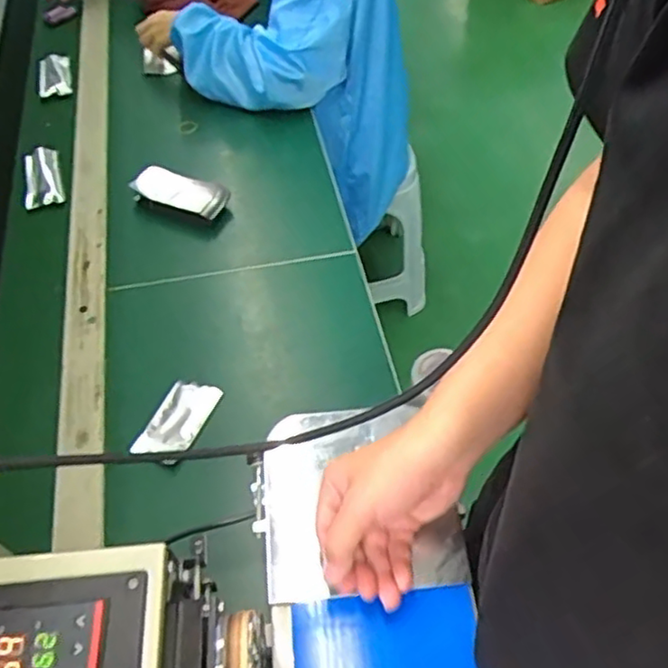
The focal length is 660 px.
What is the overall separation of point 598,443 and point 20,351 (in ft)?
3.128

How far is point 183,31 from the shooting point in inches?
41.88

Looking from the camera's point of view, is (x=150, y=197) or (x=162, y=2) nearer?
(x=150, y=197)

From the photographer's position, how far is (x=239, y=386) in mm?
785

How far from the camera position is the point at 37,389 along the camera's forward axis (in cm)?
104.6

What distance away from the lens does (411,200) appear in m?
1.519

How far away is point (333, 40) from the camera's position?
106.5 cm

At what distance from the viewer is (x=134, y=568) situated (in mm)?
400

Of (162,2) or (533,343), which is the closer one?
(533,343)

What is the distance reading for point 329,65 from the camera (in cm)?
109.0

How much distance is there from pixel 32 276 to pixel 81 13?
65.2cm

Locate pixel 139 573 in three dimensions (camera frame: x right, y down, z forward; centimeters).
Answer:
(-11.7, 14.4, 39.6)

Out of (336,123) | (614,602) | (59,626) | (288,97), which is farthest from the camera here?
(336,123)

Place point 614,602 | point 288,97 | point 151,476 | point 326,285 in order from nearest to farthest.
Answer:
1. point 614,602
2. point 151,476
3. point 326,285
4. point 288,97

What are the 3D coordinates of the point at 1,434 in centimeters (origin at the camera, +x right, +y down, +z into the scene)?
(-52.1, 15.8, 103.1)

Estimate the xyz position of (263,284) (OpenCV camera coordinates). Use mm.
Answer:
(-95, -66, 883)

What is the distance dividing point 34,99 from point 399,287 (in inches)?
37.12

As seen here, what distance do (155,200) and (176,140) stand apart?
295 mm

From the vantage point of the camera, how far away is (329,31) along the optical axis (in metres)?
1.049

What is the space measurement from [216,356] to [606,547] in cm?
58.7

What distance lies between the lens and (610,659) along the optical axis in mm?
300

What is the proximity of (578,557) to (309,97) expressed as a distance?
951mm
